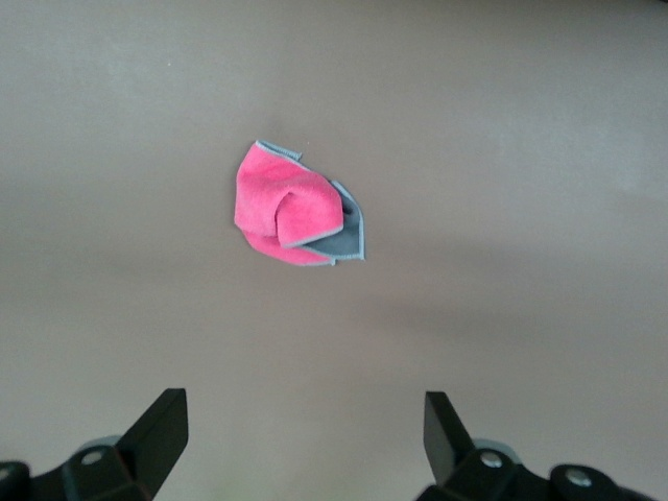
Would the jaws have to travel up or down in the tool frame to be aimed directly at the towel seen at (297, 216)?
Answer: up
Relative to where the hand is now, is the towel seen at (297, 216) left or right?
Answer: left
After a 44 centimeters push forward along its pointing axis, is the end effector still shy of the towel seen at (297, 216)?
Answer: no
